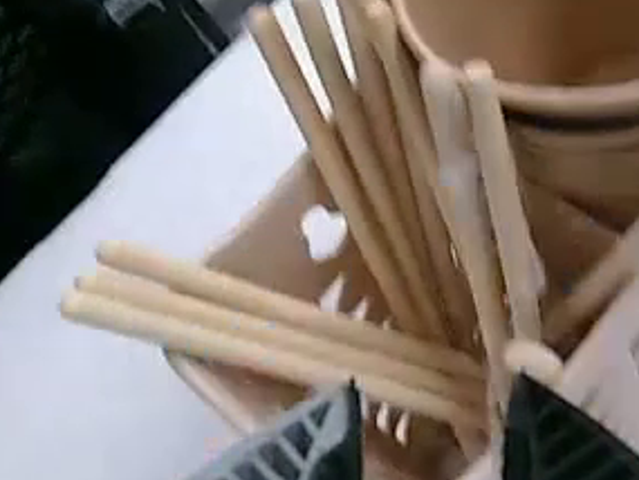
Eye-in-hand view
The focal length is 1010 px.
the spot at (355,14)/the spot at (86,420) farther from lens: the spot at (86,420)
the spot at (252,288) range from camera: 7.8 inches
nearer to lens (the spot at (160,250) / the spot at (510,243)): the spot at (510,243)
